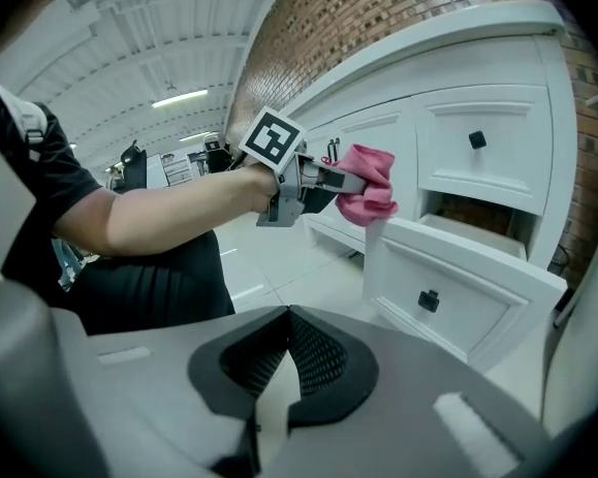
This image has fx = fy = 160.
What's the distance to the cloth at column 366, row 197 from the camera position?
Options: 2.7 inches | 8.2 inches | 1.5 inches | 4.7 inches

8.2 inches

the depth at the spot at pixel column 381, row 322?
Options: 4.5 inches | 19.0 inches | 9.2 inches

19.0 inches

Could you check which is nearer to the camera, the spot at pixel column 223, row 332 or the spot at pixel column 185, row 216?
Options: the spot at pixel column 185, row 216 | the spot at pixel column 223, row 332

the spot at pixel column 223, row 332

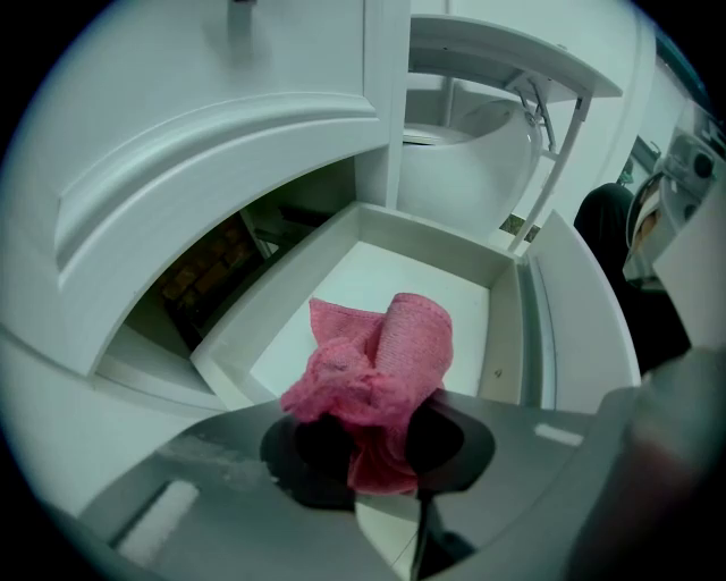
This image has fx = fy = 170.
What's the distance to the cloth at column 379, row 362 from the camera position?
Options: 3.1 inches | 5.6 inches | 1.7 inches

3.1 inches

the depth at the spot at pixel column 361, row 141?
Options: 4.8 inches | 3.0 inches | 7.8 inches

4.8 inches

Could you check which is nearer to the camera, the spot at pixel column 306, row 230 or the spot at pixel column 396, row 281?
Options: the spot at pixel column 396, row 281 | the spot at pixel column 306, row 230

the spot at pixel column 396, row 281

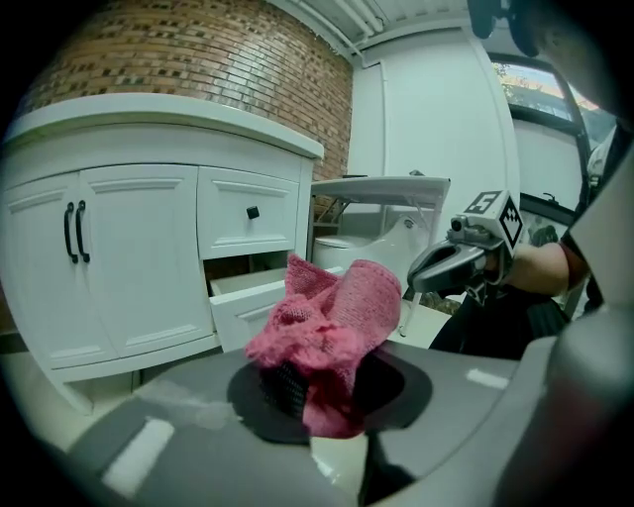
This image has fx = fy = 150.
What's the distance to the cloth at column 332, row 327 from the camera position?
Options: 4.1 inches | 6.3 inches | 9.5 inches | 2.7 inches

2.7 inches

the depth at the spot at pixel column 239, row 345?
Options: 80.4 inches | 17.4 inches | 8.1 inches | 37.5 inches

8.1 inches

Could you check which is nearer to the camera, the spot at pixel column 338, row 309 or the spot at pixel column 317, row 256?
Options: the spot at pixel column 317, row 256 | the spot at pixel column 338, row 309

the spot at pixel column 338, row 309

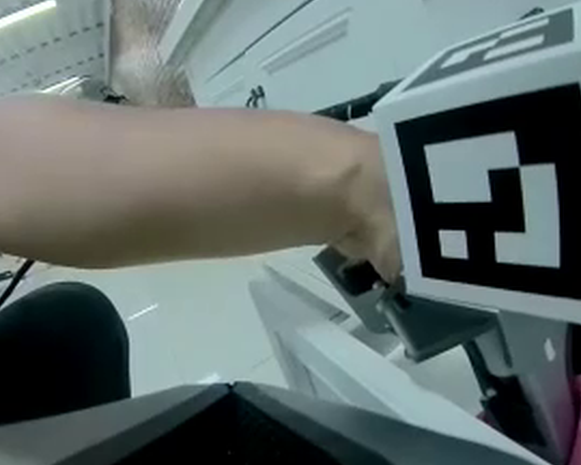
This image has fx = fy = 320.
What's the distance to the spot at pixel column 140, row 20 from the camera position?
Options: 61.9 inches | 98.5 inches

98.5 inches

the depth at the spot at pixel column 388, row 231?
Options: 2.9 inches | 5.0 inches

5.0 inches

